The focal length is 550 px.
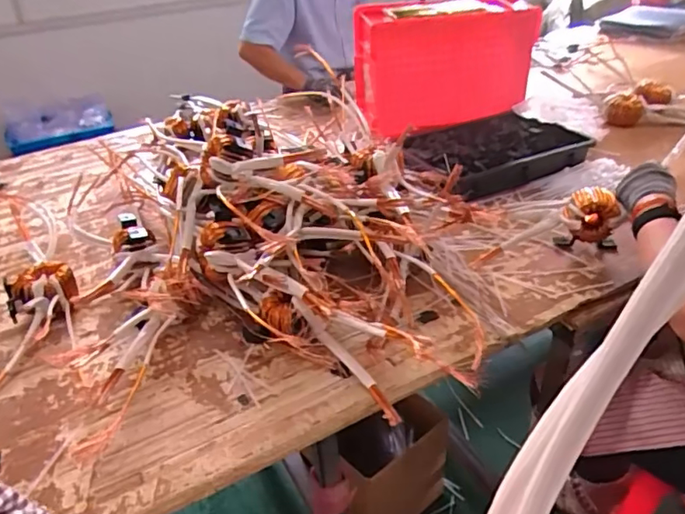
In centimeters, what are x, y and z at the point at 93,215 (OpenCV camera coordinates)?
(-53.1, -8.9, 116.5)

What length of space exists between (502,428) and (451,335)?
82.2 cm

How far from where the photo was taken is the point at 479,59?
4.179 feet

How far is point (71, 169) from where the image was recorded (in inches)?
52.62

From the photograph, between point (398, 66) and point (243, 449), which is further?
point (398, 66)

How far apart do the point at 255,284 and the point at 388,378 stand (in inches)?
9.56

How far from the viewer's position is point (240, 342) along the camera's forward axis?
2.601 ft

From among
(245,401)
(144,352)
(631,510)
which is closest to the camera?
(245,401)

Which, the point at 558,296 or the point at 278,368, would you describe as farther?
the point at 558,296

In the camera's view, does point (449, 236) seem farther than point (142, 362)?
Yes

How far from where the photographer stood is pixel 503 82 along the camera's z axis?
1304 millimetres

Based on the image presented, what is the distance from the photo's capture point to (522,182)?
1172 mm

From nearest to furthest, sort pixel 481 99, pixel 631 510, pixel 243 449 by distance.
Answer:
pixel 243 449
pixel 631 510
pixel 481 99

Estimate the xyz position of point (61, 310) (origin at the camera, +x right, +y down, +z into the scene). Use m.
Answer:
(-0.439, 0.083, 0.854)

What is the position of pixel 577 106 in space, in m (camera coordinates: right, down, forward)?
(0.571, -0.365, 1.329)

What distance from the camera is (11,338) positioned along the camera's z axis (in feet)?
2.709

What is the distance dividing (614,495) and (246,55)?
159.5 cm

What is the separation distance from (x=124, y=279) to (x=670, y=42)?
1.802 meters

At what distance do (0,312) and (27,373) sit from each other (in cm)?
18.1

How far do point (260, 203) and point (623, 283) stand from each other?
0.585 metres

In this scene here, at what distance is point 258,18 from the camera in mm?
1785

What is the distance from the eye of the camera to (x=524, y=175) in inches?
45.81

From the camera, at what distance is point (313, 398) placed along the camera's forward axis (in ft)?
2.249
